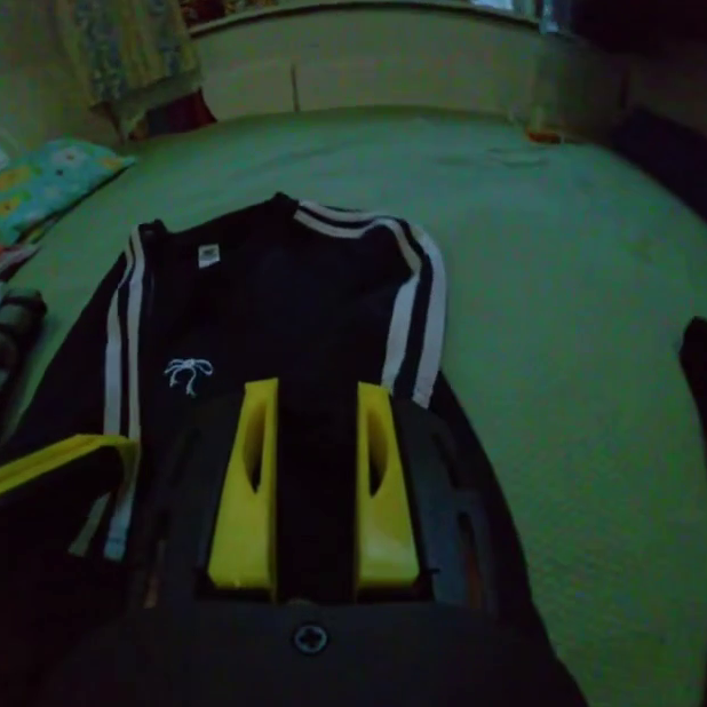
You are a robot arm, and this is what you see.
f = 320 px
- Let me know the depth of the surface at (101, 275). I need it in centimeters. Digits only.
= 41.5
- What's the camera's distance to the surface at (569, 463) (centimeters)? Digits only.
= 19.8
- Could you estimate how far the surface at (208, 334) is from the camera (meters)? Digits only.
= 0.277
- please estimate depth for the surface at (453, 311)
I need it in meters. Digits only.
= 0.301
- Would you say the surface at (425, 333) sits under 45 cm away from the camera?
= yes
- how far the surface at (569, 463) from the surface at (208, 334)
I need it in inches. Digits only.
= 12.4
